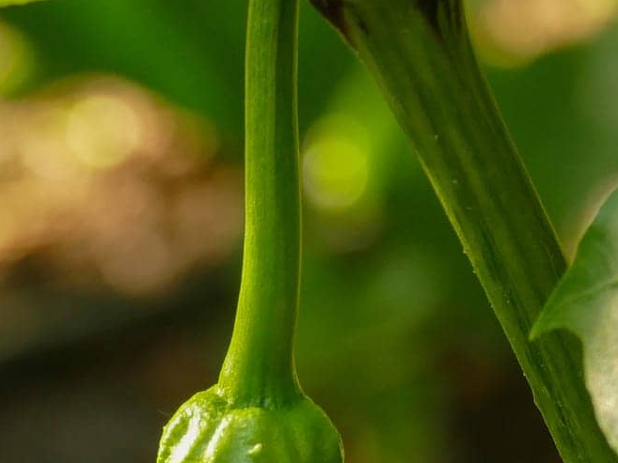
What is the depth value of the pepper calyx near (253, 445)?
21.9 centimeters
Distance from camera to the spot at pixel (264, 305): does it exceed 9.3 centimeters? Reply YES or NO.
YES
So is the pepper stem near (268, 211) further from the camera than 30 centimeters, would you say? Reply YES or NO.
NO
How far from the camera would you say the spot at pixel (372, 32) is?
21.3 centimeters
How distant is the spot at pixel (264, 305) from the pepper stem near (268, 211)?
0.8 centimeters
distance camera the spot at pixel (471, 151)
21.6 centimeters
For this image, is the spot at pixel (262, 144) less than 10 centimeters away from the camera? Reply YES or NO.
NO
